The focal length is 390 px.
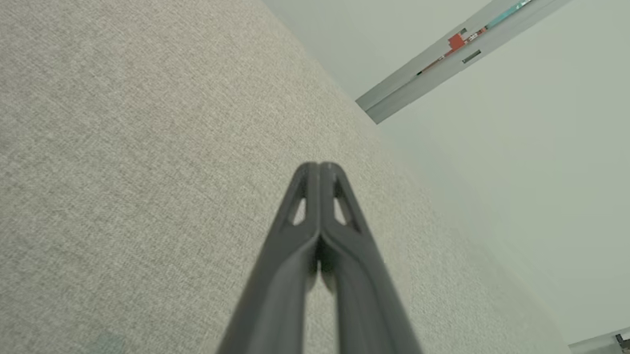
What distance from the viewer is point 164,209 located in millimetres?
192

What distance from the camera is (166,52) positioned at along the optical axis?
245 millimetres

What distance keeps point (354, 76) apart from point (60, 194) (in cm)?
67.9

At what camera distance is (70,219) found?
0.522 feet

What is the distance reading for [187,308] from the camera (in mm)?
181

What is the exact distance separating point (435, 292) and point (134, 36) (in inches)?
12.45

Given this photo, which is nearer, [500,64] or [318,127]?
[318,127]

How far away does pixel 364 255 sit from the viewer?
0.245 feet

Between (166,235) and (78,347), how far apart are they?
2.30 inches

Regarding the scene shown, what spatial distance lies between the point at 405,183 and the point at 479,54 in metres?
0.415

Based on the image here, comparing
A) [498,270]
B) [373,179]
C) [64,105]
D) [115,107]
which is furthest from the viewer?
[498,270]

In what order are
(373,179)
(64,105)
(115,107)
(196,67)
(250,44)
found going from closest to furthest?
1. (64,105)
2. (115,107)
3. (196,67)
4. (250,44)
5. (373,179)

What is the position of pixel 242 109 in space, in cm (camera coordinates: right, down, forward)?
(-5.1, -4.9, 27.5)

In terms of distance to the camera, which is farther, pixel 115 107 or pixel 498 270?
pixel 498 270

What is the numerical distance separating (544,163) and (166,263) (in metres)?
0.869

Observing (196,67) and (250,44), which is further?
(250,44)

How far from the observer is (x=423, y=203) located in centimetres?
45.9

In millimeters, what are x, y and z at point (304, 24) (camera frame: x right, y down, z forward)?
(-19, -290, 725)

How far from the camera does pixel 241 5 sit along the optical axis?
36.6 cm

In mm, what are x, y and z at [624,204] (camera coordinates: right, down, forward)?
(695, 62, 878)

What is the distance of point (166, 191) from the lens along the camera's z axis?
19.7cm

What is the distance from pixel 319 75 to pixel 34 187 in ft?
1.028

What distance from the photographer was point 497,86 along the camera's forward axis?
0.754 meters
